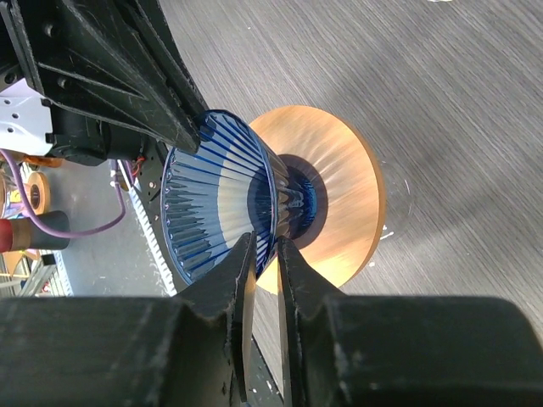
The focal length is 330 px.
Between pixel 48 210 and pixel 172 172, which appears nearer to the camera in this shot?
pixel 172 172

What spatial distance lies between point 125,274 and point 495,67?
1.991 ft

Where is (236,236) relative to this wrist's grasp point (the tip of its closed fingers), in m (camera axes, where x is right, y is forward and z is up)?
(-0.021, 0.066, -0.003)

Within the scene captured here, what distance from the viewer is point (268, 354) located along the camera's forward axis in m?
0.41

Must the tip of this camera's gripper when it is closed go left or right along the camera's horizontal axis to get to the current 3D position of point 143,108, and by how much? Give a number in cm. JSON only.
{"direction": "left", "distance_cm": 6.1}

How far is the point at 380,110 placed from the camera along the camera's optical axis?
1.025 ft

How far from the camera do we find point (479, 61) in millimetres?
263

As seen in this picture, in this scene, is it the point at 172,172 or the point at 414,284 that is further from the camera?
the point at 414,284

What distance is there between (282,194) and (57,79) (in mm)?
123

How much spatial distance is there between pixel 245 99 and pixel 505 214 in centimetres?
30.0

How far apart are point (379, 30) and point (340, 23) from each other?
1.73 inches

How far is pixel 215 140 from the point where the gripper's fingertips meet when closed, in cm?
6.8

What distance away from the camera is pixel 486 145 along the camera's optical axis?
26.2cm

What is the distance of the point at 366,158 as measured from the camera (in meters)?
0.17

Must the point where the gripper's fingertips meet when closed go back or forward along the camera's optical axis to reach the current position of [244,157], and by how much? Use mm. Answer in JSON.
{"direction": "forward", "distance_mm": 45}

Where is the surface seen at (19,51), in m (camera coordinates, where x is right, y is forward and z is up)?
(-0.111, 0.144, 0.067)

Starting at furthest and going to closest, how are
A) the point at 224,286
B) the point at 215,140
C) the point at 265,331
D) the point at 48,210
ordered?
1. the point at 48,210
2. the point at 265,331
3. the point at 215,140
4. the point at 224,286

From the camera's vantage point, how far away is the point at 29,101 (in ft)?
1.32

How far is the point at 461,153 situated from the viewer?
0.27 metres

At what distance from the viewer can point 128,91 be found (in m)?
0.16

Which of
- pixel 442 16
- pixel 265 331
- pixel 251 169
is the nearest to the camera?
pixel 251 169

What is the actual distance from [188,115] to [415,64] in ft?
0.73

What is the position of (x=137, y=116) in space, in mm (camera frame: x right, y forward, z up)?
(-70, 171, 45)

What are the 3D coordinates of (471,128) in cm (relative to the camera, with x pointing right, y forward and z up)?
(16.2, 26.8, 6.1)

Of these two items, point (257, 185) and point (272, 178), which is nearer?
point (272, 178)

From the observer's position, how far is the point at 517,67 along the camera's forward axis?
0.25 meters

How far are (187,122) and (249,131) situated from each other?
0.122 feet
